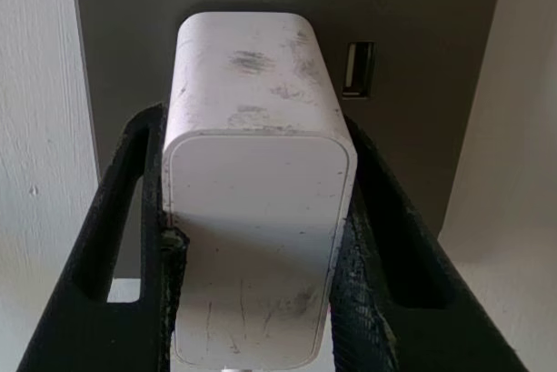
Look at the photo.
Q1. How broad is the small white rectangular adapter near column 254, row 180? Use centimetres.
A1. 3

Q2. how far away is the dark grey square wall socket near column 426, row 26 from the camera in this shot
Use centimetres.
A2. 11

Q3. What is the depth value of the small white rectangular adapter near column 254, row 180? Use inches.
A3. 3

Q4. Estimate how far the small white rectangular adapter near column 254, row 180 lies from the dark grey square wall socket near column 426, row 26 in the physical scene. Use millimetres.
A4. 53

